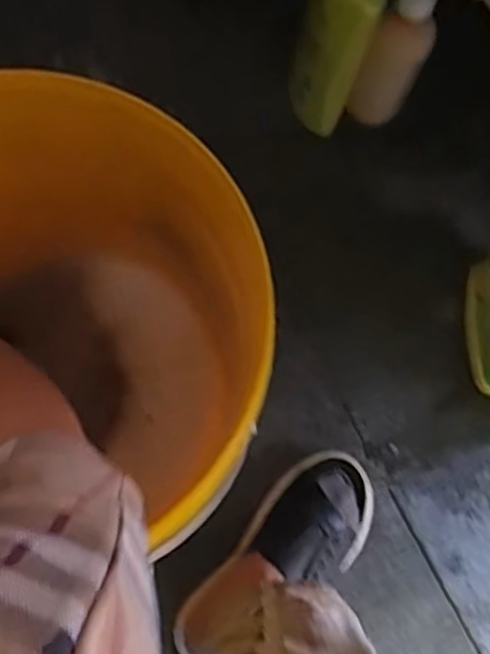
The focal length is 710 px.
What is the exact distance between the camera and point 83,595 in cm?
19.9

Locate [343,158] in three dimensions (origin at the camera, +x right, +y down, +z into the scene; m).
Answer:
(0.120, -0.207, 0.874)

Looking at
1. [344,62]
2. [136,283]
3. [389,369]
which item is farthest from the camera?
[389,369]

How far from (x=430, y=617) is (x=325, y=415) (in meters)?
0.216

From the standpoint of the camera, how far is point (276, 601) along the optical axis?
553 mm

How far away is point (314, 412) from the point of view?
76.6 centimetres

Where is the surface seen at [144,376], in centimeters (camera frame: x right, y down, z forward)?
(-9.4, 4.6, 65.9)

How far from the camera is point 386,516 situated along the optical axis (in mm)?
722

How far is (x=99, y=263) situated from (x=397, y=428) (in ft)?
1.181

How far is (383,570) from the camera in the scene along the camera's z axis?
717 mm

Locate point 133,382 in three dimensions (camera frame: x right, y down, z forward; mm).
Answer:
(-105, 52, 663)

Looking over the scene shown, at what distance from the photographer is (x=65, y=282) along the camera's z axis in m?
0.648

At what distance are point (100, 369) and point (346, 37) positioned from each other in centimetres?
39.5

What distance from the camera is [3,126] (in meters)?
0.468

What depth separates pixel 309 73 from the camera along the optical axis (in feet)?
2.505

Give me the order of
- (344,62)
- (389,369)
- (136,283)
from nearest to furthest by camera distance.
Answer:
(136,283) → (344,62) → (389,369)

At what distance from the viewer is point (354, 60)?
71.7 cm

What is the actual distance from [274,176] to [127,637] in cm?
73.2

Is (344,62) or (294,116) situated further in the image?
(294,116)

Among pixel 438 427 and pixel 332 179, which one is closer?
pixel 438 427

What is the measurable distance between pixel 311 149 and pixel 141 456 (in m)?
0.440

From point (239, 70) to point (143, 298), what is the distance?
1.158 ft

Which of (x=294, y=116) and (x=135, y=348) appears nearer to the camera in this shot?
(x=135, y=348)
